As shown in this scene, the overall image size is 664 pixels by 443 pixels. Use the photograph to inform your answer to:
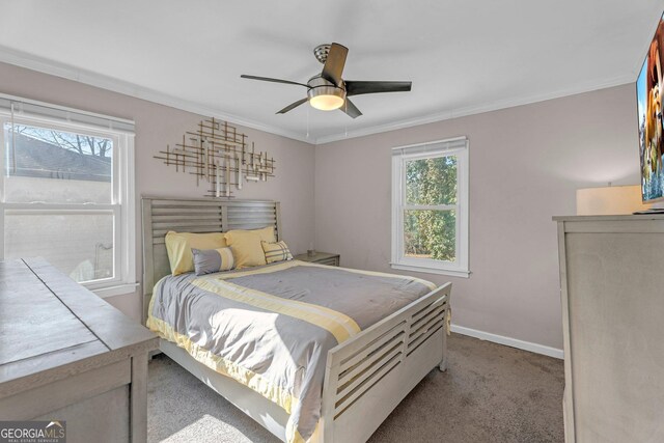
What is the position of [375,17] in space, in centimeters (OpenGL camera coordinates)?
(26, 123, -183)

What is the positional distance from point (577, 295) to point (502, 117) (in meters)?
2.74

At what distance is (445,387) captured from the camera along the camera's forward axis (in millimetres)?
2416

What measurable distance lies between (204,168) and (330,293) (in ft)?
7.04

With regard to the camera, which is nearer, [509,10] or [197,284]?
[509,10]

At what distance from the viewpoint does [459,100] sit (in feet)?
10.4

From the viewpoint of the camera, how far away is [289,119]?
12.6 feet

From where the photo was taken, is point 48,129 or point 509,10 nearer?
point 509,10

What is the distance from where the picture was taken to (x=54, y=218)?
2.56 metres

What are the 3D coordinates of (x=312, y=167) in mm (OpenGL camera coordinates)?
(-304, 854, -4844)

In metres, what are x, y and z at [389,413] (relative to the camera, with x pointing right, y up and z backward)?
(0.37, -1.24, -1.98)

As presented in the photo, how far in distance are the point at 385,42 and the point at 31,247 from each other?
3131 mm

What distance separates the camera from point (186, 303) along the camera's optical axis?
7.94ft

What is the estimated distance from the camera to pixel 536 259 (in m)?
3.01

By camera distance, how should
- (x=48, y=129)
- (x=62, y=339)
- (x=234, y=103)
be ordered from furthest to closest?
(x=234, y=103), (x=48, y=129), (x=62, y=339)

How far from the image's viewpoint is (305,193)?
4.73 metres

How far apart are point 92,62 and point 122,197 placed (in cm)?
114

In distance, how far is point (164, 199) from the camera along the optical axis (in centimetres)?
310

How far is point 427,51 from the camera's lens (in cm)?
222

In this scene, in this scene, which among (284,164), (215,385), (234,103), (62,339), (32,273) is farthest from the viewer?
(284,164)

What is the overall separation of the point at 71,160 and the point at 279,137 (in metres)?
2.34

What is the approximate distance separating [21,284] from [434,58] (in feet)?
8.88

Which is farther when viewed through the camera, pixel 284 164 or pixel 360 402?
pixel 284 164
